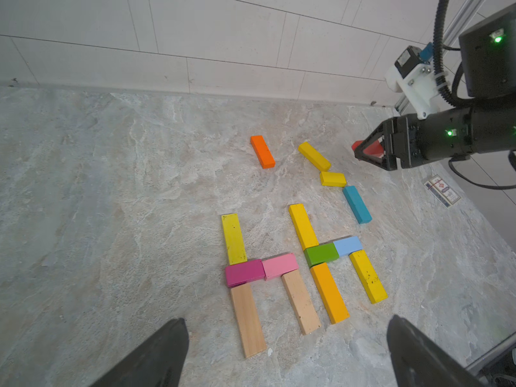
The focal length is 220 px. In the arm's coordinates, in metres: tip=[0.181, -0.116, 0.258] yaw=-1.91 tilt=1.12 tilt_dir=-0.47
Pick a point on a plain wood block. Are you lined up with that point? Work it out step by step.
Plain wood block: pixel (298, 294)
Where the gripper would land if lowered vertically: (238, 356)
Error right in the picture ≈ 0.083 m
Error up in the picture ≈ 0.078 m
Picture right, in the arm's axes = (cos(yaw), sin(yaw)) = (cos(-1.91), sin(-1.91)) = (-0.333, -0.943)
Picture up, in the arm's axes = (-sin(yaw), cos(yaw)) = (0.943, -0.333)
Move = error right × picture right + error up × picture up = 0.083 × (-0.333, -0.943) + 0.078 × (0.943, -0.333) = (0.046, -0.104) m
New position = tip + move = (0.181, -0.116) + (0.046, -0.104) = (0.227, -0.220) m
Length of the move = √(0.046² + (-0.104)²) = 0.114 m
Lined up (within 0.02 m)? 0.114 ≥ 0.02, so no
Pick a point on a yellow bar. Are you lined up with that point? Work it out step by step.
Yellow bar: pixel (236, 250)
Where the gripper would land if lowered vertically: (238, 356)
Error right in the picture ≈ -0.023 m
Error up in the picture ≈ 0.134 m
Picture right, in the arm's axes = (cos(yaw), sin(yaw)) = (cos(-1.91), sin(-1.91)) = (-0.333, -0.943)
Picture up, in the arm's axes = (-sin(yaw), cos(yaw)) = (0.943, -0.333)
Move = error right × picture right + error up × picture up = -0.023 × (-0.333, -0.943) + 0.134 × (0.943, -0.333) = (0.134, -0.023) m
New position = tip + move = (0.181, -0.116) + (0.134, -0.023) = (0.315, -0.139) m
Length of the move = √(0.134² + (-0.023)²) = 0.136 m
Lined up (within 0.02 m)? 0.136 ≥ 0.02, so no
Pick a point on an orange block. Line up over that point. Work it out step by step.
Orange block: pixel (266, 160)
Where the gripper would land if lowered vertically: (238, 356)
Error right in the picture ≈ 0.013 m
Error up in the picture ≈ 0.336 m
Picture right, in the arm's axes = (cos(yaw), sin(yaw)) = (cos(-1.91), sin(-1.91)) = (-0.333, -0.943)
Picture up, in the arm's axes = (-sin(yaw), cos(yaw)) = (0.943, -0.333)
Move = error right × picture right + error up × picture up = 0.013 × (-0.333, -0.943) + 0.336 × (0.943, -0.333) = (0.313, -0.124) m
New position = tip + move = (0.181, -0.116) + (0.313, -0.124) = (0.494, -0.240) m
Length of the move = √(0.313² + (-0.124)²) = 0.337 m
Lined up before the move (within 0.02 m)? 0.337 ≥ 0.02, so no
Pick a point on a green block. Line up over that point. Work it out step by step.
Green block: pixel (322, 253)
Where the gripper would land if lowered vertically: (238, 356)
Error right in the picture ≈ 0.130 m
Error up in the picture ≈ 0.149 m
Picture right, in the arm's axes = (cos(yaw), sin(yaw)) = (cos(-1.91), sin(-1.91)) = (-0.333, -0.943)
Picture up, in the arm's axes = (-sin(yaw), cos(yaw)) = (0.943, -0.333)
Move = error right × picture right + error up × picture up = 0.130 × (-0.333, -0.943) + 0.149 × (0.943, -0.333) = (0.097, -0.172) m
New position = tip + move = (0.181, -0.116) + (0.097, -0.172) = (0.278, -0.288) m
Length of the move = √(0.097² + (-0.172)²) = 0.197 m
Lined up before the move (within 0.02 m)? 0.197 ≥ 0.02, so no
